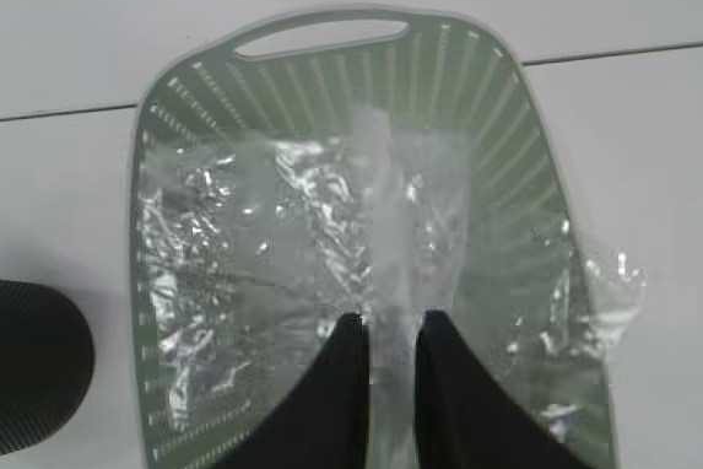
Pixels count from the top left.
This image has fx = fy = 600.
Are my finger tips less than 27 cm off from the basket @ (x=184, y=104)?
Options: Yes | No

Yes

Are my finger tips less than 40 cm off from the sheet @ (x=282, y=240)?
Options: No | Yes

Yes

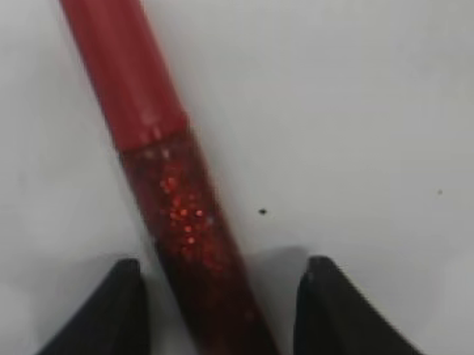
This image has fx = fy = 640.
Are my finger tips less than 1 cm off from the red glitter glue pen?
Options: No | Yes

No

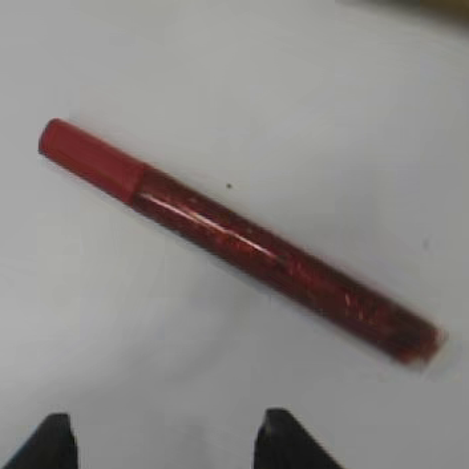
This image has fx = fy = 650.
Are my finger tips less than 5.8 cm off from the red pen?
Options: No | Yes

No

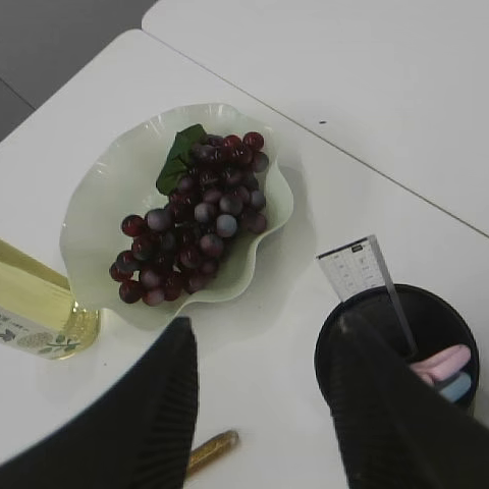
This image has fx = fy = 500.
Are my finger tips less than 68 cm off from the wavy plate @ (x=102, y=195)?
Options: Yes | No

Yes

